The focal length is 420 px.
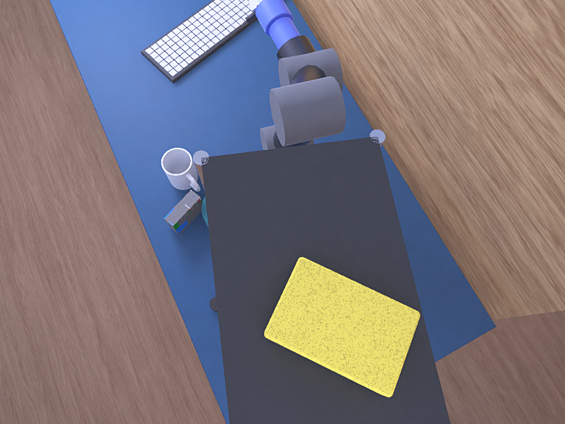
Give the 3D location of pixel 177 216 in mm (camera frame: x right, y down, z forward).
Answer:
(-233, 10, 927)

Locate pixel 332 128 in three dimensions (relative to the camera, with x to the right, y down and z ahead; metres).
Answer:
(0.079, -0.129, 0.648)

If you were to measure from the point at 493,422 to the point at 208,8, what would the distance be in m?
1.841

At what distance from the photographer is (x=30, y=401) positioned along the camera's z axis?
1630 millimetres

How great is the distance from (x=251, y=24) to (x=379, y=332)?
1065mm

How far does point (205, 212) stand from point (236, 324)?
1.998ft

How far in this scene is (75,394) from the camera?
1.644 metres

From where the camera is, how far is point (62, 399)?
5.370 feet

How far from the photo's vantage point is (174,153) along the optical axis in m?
0.977

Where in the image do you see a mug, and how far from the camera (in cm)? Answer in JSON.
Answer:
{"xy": [179, 165], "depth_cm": 103.8}

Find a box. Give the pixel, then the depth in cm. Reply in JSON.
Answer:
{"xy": [184, 212], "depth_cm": 93.1}

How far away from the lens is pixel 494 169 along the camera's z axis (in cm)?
85.1

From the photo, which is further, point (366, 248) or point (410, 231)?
point (410, 231)

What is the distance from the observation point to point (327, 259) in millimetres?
395

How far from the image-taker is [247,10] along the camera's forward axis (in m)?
1.183

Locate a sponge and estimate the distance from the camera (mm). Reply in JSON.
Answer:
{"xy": [344, 326], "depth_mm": 349}

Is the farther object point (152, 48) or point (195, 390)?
point (195, 390)

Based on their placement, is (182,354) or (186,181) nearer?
(186,181)

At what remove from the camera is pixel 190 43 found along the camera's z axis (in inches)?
44.89

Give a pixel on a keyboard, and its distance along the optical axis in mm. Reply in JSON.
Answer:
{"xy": [202, 33], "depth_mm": 1152}

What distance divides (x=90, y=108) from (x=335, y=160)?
1946 millimetres
